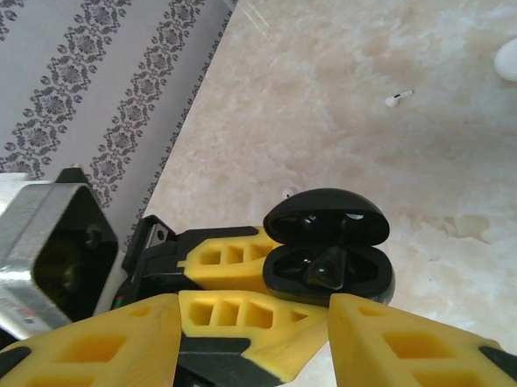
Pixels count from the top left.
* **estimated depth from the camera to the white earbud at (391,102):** 17 inches.
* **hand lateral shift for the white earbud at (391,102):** 7 inches to the right.
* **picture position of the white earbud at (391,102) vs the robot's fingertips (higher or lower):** Higher.
